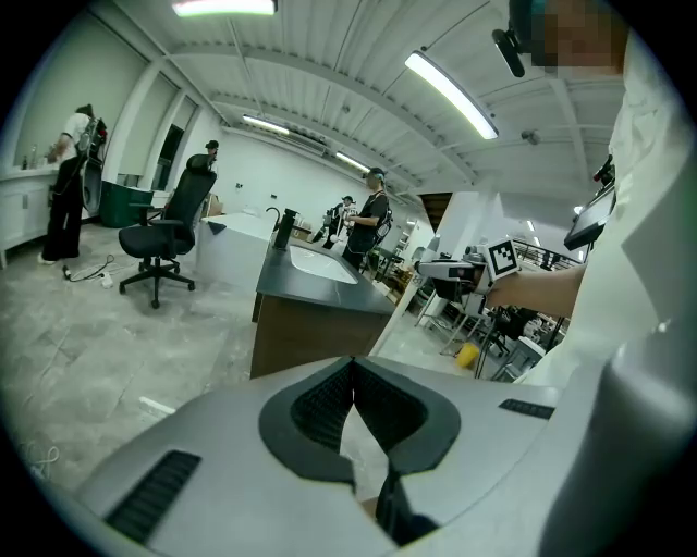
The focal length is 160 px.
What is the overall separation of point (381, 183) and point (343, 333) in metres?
1.601

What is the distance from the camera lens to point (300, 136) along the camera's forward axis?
3247 mm

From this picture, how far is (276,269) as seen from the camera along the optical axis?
0.478m

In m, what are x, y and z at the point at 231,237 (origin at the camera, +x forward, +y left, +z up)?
(1.342, 1.100, 0.385)

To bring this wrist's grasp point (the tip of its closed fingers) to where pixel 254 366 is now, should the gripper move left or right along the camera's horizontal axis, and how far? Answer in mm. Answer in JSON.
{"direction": "left", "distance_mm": 329}

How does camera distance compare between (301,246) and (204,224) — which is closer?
(301,246)

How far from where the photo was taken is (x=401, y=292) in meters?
3.099

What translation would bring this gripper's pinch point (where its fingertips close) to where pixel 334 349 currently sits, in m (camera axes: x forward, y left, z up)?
(0.474, 0.058, -0.213)

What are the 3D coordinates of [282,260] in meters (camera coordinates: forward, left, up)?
(0.575, 0.240, 0.065)

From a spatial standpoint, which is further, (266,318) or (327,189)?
(327,189)

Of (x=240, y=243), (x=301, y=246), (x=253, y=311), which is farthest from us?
(x=240, y=243)

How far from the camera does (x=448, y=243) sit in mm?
2983

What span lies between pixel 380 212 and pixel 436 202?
3.261 meters

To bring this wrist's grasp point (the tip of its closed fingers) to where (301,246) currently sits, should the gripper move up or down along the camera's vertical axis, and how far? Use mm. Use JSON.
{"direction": "up", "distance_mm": 246}

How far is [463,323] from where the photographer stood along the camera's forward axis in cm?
178.4

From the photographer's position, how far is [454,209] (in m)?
2.963

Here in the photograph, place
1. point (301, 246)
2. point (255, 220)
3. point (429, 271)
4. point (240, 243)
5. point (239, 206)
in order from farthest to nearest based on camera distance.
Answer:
1. point (239, 206)
2. point (255, 220)
3. point (240, 243)
4. point (301, 246)
5. point (429, 271)

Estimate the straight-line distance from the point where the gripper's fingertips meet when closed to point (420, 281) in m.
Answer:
0.251

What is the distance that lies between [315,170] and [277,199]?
137.3 cm

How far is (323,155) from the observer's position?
3952 millimetres

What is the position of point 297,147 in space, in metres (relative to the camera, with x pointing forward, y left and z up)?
(3.600, 1.341, 3.487)

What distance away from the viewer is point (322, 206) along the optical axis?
4.589m

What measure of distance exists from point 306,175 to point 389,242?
3.109 meters

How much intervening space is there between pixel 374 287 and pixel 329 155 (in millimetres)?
4872

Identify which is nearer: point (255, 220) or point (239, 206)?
point (255, 220)

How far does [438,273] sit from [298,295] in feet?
1.032

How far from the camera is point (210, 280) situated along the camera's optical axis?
1.396 metres
